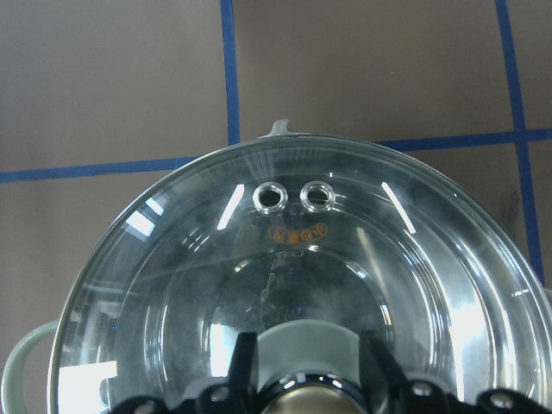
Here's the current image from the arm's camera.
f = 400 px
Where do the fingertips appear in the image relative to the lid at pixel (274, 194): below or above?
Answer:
In the image, the fingertips are below the lid at pixel (274, 194).
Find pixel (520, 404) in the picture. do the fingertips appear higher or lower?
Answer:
In the picture, the fingertips appear higher than pixel (520, 404).
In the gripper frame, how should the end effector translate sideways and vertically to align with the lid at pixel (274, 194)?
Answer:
Move 14 mm left and 60 mm up.
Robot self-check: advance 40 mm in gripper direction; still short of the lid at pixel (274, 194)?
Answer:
Yes
